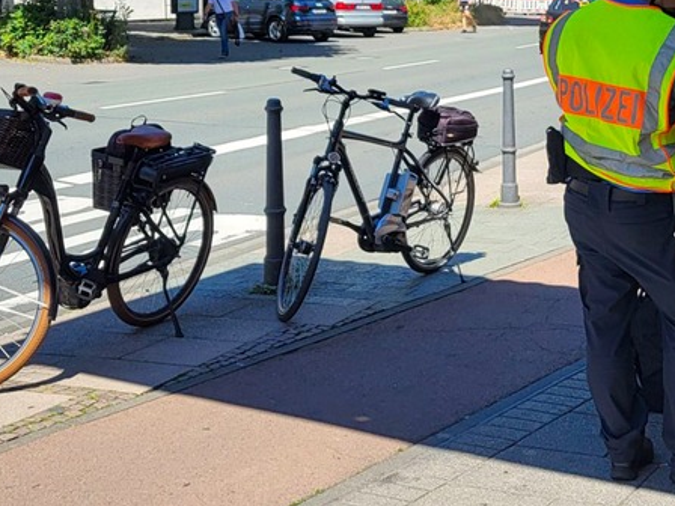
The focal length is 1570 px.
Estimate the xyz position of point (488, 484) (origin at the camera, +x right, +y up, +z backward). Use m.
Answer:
(0.52, -0.79, -5.34)

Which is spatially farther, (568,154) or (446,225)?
(446,225)

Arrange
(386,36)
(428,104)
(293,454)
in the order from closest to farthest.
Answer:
1. (293,454)
2. (428,104)
3. (386,36)

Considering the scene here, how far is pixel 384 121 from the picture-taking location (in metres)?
18.0

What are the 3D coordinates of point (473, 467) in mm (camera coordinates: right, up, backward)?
(482, -759, -5546)

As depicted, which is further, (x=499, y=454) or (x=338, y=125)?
(x=338, y=125)

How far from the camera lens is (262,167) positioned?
15.0m

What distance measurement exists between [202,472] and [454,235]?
4162 millimetres

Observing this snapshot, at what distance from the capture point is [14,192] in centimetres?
676

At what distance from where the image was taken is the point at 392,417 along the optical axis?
6.28m

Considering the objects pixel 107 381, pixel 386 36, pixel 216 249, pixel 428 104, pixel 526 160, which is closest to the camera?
pixel 107 381

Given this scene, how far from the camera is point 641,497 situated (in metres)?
5.14

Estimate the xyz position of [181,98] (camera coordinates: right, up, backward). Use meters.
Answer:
(-2.18, 2.17, -22.18)

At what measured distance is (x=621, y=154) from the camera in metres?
4.92

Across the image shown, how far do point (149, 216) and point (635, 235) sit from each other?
3295mm

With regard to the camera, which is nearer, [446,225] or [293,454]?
[293,454]

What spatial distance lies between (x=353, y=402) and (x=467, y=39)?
35108mm

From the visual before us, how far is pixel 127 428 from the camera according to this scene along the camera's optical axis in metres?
6.24

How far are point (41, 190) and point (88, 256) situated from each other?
0.50 meters

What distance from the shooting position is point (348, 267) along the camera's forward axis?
9701mm

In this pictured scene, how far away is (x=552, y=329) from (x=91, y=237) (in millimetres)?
4202

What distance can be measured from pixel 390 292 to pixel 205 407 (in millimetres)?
2498

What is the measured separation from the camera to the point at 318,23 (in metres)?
41.0
